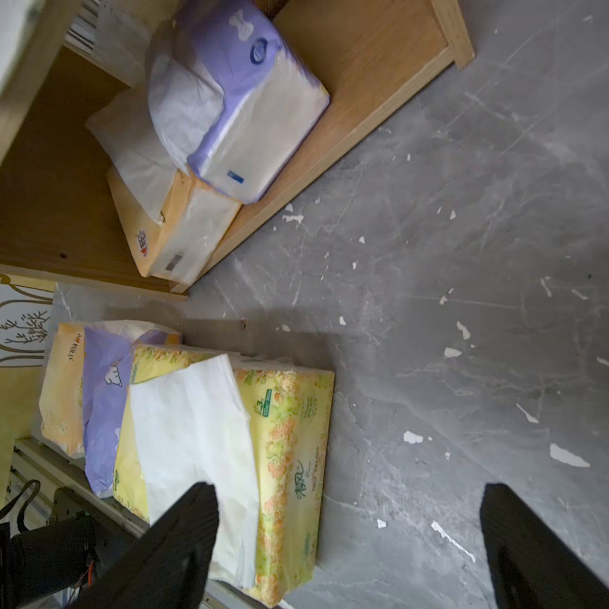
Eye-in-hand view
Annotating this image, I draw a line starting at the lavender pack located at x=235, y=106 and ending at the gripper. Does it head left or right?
right
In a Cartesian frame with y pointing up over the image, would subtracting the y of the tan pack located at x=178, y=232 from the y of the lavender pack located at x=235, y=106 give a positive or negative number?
positive
